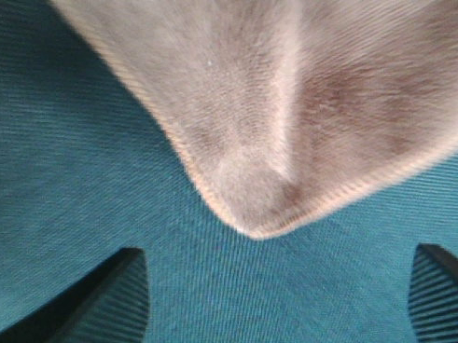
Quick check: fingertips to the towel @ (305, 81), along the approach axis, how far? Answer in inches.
Roughly 2.5 inches.
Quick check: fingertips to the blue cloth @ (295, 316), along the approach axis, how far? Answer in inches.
Roughly 3.8 inches.
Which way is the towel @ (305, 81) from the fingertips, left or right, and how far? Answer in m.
0.011 metres right.
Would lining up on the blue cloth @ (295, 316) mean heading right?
Yes.
